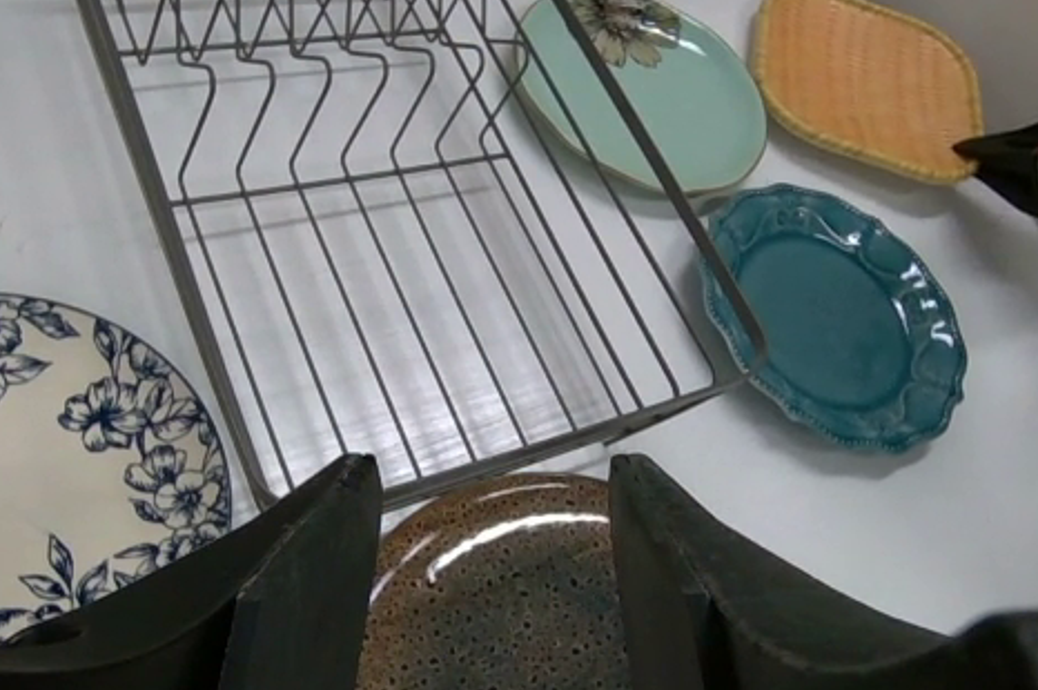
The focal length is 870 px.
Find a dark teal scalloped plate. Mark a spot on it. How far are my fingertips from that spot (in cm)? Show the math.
Where the fingertips would meet: pixel (491, 468), depth ≈ 14.9 cm
Dark teal scalloped plate: pixel (863, 366), depth ≈ 57.6 cm
Forward = object depth − fingertip depth = 57.6 − 14.9 = 42.7 cm
Right of the fingertips ≈ 23.0 cm
Down from the fingertips ≈ -2.1 cm
Distance = √(forward² + right² + down²) = √(42.7² + 23.0² + (-2.1)²) = 48.5 cm
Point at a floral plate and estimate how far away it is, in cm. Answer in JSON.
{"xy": [16, 459], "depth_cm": 38.2}
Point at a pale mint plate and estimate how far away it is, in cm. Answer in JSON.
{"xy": [684, 81], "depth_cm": 65.9}
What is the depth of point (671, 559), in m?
0.09
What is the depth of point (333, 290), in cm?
47.9
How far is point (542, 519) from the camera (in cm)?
43.6
